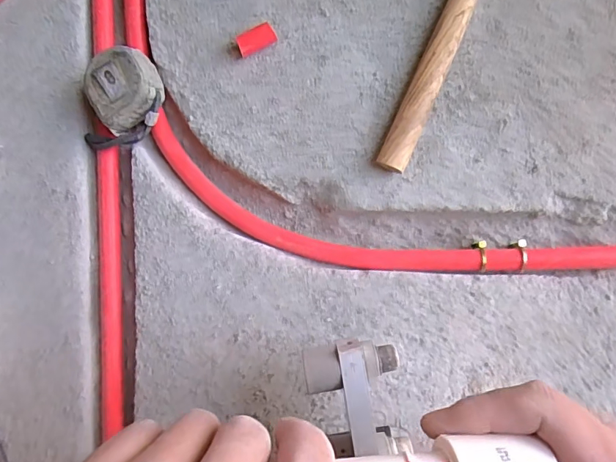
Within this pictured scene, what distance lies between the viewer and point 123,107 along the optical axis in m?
0.417

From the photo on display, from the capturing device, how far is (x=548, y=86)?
0.436m

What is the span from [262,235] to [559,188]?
0.933 ft

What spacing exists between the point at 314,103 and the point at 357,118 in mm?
44

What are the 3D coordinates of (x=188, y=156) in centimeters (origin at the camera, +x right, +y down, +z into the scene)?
(-12.1, -7.6, 47.1)

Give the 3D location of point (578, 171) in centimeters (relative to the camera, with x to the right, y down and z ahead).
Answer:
(25.4, -5.5, 43.4)

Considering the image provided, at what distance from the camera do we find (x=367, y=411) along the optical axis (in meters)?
0.336

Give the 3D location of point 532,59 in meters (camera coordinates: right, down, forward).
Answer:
(0.212, -0.162, 0.437)

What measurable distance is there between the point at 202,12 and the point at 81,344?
1.112ft

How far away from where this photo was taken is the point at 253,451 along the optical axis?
17.0 centimetres

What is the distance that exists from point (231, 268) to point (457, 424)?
0.945 ft

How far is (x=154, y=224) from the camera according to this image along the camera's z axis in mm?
444

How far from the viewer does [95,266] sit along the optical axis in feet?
1.511

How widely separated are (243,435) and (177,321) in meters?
0.287

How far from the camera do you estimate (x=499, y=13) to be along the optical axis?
0.436 metres

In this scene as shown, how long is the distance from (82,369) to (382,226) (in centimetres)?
32.2

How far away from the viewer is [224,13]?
0.445 meters

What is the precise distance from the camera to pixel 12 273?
17.50 inches
